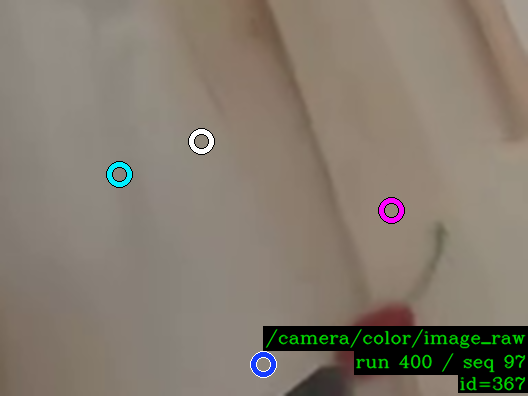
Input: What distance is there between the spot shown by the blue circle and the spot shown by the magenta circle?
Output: 74 mm
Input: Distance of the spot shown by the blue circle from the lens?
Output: 306 mm
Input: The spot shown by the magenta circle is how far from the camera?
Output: 328 mm
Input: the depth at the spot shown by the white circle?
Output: 342 mm
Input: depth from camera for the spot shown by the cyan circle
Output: 338 mm
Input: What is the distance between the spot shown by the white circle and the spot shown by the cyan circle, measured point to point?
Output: 32 mm
